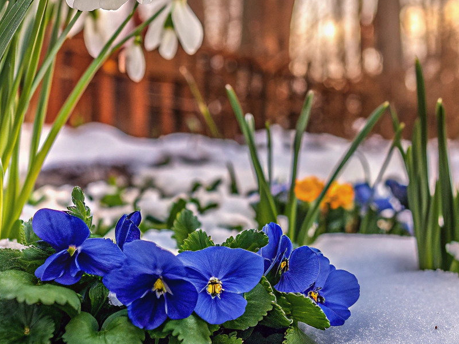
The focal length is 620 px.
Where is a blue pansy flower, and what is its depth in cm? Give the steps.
Location: (152, 285)
Edge pixels: (124, 253), (185, 317)
Apparent size = √((185 - 124)² + (317 - 253)²) = 88 px
Physical size ≈ 3.0 cm
Depth = focal length · physical size / apparent size = 620 · 3.0 / 88 = 21.1 cm
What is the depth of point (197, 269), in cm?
21.2
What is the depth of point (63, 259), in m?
0.21
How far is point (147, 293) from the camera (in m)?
0.21
